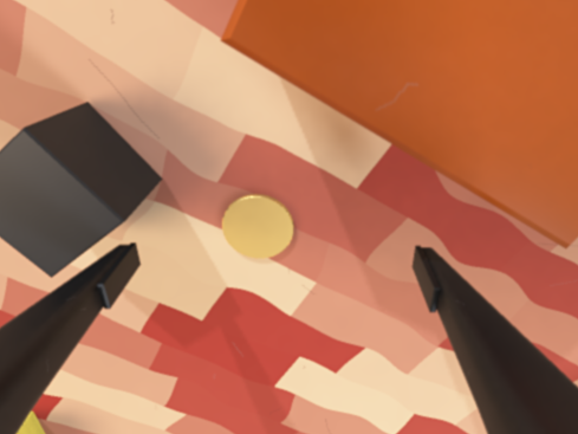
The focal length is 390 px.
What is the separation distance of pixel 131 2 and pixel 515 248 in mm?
145

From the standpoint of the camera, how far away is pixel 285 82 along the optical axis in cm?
11.5

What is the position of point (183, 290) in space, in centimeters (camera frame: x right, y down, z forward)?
(-4.0, 2.8, 15.2)

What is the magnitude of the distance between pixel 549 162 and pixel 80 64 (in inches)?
4.77

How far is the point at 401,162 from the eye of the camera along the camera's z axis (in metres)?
0.125

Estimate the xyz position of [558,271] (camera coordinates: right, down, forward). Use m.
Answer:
(0.100, 0.020, 0.141)

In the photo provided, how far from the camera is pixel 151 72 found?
116 mm

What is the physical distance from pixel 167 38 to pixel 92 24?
0.066 feet

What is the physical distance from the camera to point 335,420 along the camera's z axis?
7.26 inches

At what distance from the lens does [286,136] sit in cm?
12.3

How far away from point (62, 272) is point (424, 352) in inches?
5.76

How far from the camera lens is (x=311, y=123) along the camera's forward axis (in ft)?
0.395

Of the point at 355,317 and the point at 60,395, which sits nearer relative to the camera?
the point at 355,317

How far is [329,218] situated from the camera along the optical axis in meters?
0.135

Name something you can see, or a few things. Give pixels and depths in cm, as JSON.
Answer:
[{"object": "coin", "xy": [258, 226], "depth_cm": 13.5}, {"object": "block", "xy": [59, 187], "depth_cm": 10.0}]

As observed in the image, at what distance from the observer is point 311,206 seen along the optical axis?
0.133 m
